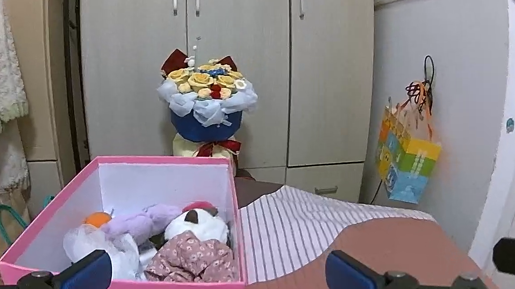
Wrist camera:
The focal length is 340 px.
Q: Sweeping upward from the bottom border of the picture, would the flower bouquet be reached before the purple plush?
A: no
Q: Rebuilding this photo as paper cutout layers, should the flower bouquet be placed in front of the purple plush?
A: no
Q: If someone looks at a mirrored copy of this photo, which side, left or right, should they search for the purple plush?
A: right
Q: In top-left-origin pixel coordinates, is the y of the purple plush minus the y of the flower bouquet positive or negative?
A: positive
